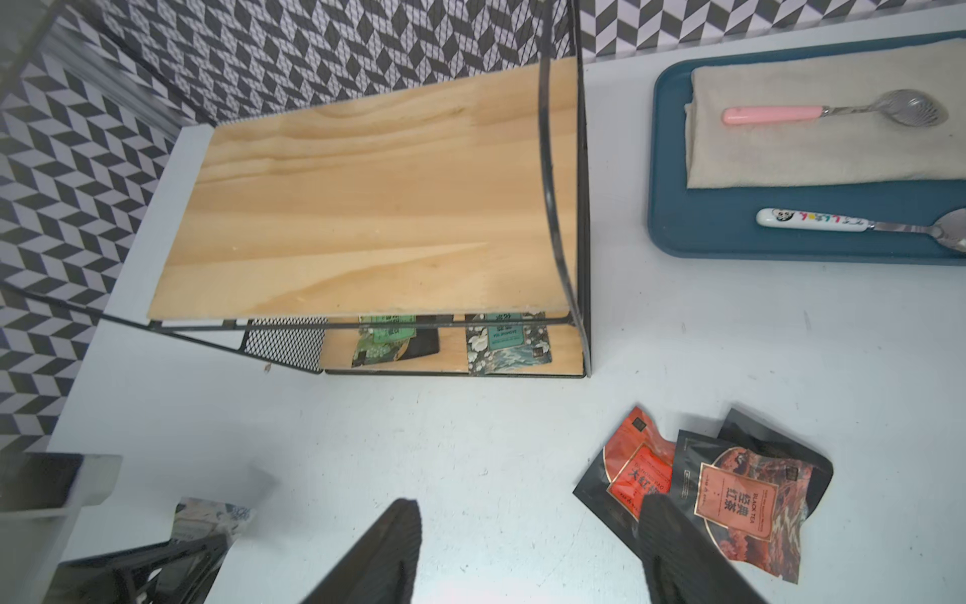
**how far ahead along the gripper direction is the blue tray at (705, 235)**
260mm

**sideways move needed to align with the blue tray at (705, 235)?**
192mm right

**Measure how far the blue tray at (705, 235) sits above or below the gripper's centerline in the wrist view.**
6mm up

